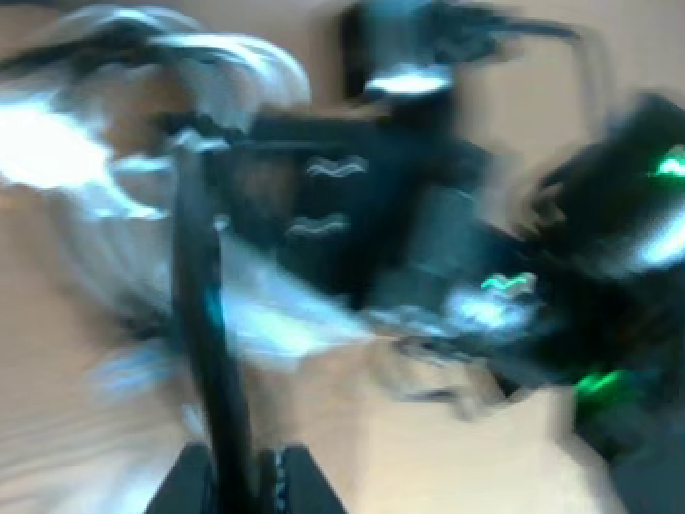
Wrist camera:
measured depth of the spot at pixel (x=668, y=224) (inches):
9.2
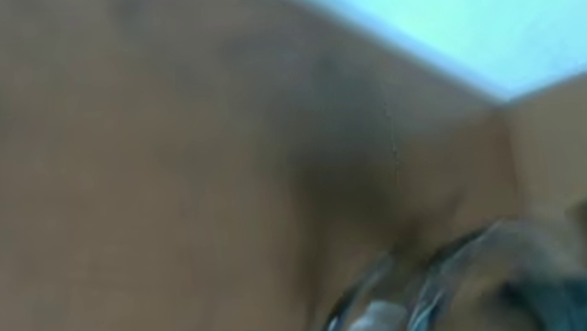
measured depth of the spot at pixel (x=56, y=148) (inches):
13.8
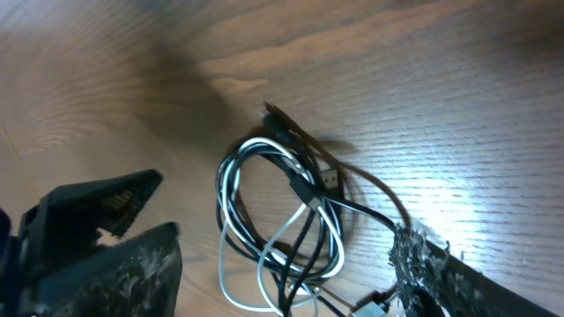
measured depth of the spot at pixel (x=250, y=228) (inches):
11.0
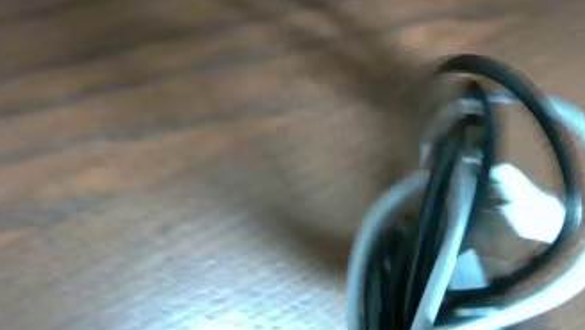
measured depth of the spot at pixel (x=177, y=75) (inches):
8.1
